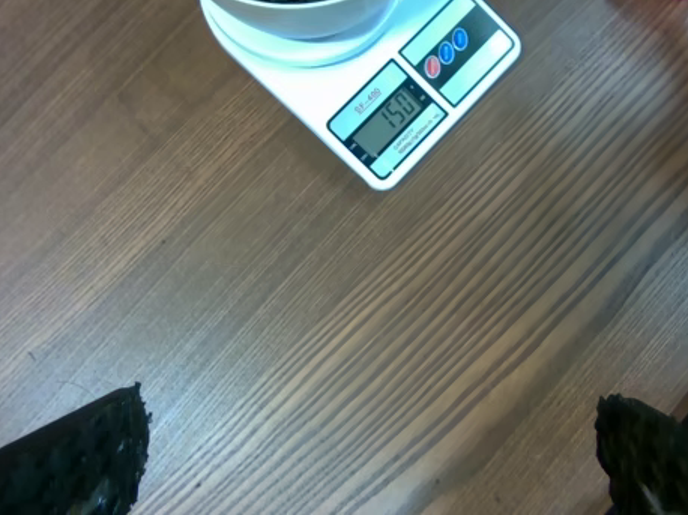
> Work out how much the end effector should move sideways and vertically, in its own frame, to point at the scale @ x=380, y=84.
Left: 3 mm, then up: 25 mm
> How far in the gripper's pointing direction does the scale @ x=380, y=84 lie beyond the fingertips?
Around 276 mm
